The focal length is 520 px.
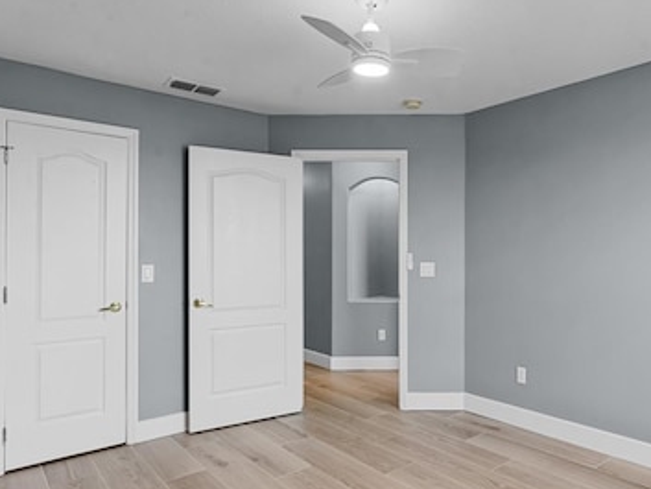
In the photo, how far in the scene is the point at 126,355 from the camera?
3921mm

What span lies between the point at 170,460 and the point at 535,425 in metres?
2.52

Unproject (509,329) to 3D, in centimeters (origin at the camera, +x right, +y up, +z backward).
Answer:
(145, -67, -386)

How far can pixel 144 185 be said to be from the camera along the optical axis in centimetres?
401

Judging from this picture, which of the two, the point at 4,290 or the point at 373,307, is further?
the point at 373,307

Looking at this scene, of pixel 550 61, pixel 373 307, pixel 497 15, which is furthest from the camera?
pixel 373 307

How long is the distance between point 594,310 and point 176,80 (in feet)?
10.6

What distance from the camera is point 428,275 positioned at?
14.2 feet

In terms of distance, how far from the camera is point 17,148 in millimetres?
3565

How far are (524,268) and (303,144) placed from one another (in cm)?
212

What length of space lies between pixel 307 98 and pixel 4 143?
1.90 meters

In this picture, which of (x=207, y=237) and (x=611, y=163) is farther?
(x=207, y=237)

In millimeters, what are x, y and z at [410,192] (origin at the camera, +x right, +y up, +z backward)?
(745, 439, -4370)

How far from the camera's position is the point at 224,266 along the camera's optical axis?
418 centimetres

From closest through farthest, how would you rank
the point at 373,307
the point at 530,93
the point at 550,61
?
the point at 550,61, the point at 530,93, the point at 373,307

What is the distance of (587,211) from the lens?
330 centimetres

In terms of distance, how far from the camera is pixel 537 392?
3634 millimetres

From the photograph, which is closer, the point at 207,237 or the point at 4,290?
the point at 4,290

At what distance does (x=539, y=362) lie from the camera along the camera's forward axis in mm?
3620

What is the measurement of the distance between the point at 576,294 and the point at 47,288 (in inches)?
137

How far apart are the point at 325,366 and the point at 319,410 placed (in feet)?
5.60

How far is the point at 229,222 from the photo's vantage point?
13.8ft

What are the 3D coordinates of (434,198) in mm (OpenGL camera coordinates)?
(947, 393, -4338)
